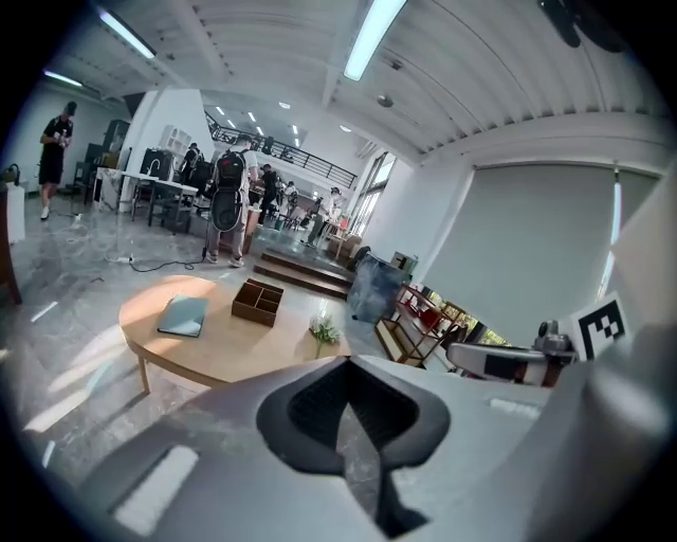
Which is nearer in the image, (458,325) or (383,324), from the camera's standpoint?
(458,325)

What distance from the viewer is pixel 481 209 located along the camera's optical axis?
4.568 feet

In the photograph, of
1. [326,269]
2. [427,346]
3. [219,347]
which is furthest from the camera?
[326,269]

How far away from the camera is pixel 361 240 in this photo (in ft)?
12.819

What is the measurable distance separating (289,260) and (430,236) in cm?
204.4

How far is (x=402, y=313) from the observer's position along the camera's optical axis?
156.2 centimetres

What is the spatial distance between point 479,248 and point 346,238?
115.87 inches

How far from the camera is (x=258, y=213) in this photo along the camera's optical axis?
226.9cm

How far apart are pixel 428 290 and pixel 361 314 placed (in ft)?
3.097

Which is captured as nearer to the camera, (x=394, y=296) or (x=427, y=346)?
(x=427, y=346)

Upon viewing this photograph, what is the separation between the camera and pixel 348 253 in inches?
153.73

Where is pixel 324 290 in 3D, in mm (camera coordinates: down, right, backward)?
(231, -289, -2324)

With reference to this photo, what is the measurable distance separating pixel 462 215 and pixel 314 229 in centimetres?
299.1

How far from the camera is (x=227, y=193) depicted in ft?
4.683

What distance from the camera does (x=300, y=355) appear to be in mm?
567

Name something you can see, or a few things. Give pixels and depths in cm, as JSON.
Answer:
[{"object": "table", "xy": [223, 355], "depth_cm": 40.9}]

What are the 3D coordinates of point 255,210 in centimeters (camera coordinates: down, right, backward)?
(-97.1, -132.1, -211.2)

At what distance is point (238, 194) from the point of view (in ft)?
4.801
